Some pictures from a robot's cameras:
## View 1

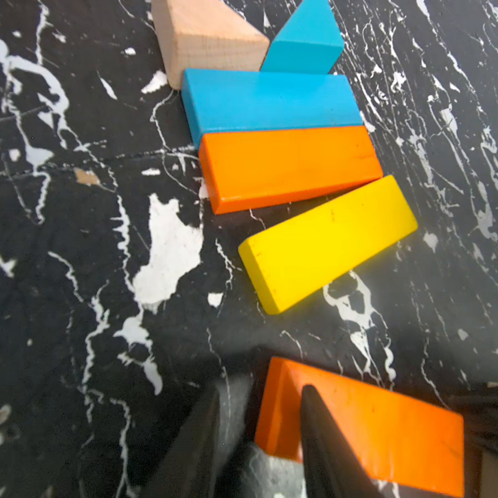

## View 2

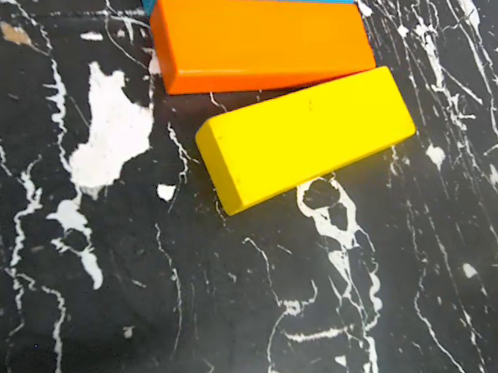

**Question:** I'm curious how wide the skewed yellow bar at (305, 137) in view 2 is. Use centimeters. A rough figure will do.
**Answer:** Looks like 3 centimetres.

